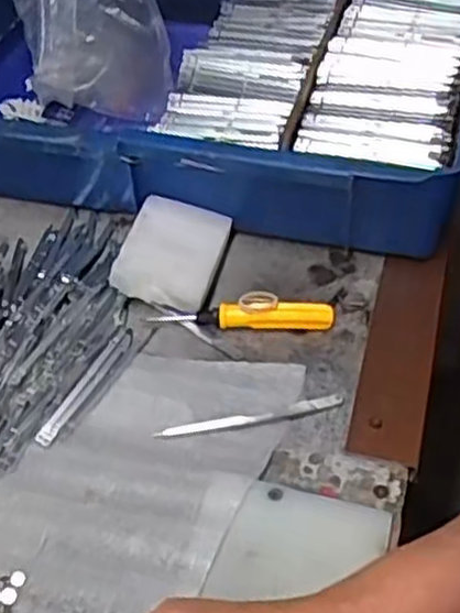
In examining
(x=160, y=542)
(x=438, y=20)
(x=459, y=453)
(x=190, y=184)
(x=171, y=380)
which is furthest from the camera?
(x=459, y=453)

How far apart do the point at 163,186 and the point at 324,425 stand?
19.2 cm

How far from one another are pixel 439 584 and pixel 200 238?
0.293 metres

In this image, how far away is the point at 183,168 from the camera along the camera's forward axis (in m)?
0.501

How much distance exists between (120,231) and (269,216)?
0.106m

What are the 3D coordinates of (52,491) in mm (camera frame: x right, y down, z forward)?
(-93, 97, 414)

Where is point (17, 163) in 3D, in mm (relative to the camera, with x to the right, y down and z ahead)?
(-146, -98, 545)

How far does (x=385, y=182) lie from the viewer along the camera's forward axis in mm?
470

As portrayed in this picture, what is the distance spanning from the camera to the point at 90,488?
413 millimetres

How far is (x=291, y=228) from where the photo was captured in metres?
0.527

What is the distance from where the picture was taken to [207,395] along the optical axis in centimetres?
45.9

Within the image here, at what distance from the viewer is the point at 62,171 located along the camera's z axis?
0.538 meters

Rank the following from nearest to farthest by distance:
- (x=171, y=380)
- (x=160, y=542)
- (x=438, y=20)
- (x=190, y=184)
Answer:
(x=160, y=542)
(x=171, y=380)
(x=190, y=184)
(x=438, y=20)

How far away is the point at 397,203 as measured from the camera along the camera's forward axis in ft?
1.589

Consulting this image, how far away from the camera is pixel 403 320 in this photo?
497 millimetres

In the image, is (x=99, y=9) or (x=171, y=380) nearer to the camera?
(x=171, y=380)

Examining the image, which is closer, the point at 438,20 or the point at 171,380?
the point at 171,380

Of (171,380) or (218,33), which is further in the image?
(218,33)

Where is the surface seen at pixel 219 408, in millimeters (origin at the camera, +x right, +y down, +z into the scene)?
(-6, 58, 451)

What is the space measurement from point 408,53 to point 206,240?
19.3 cm

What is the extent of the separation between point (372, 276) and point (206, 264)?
107 millimetres

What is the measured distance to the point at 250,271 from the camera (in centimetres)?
52.7

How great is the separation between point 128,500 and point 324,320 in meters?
0.163
